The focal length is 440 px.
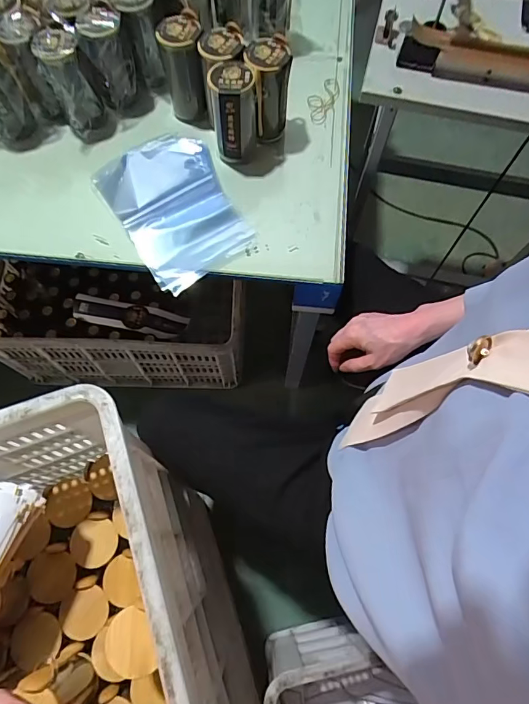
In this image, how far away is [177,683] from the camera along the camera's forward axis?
0.37 m

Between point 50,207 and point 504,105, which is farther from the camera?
point 50,207

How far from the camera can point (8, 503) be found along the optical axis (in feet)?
1.59

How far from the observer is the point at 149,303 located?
101.5cm

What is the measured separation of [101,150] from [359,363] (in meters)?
0.55

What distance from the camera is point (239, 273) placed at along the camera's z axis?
2.184ft

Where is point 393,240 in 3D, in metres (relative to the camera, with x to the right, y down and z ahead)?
(0.409, -0.354, 1.400)

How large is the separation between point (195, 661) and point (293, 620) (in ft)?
1.82

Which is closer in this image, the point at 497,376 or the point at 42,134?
the point at 497,376

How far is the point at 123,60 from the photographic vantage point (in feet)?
2.34

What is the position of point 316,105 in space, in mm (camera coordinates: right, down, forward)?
(92, -436, 780)

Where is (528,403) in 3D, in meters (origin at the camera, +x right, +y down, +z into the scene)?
(0.146, 0.028, 0.245)

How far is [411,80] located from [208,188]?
0.32 m

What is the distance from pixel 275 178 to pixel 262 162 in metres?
0.03

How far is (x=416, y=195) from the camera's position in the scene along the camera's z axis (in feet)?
4.69

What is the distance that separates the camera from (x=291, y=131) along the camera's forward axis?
0.77m

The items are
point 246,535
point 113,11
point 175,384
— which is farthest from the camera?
point 175,384

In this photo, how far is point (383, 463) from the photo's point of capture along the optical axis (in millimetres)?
457

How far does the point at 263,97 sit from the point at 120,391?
0.79 metres

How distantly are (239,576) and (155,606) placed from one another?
2.259 feet

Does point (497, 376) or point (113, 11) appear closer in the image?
point (497, 376)

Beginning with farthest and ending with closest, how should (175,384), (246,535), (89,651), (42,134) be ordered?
(175,384) → (246,535) → (42,134) → (89,651)

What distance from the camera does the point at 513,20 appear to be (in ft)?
2.02
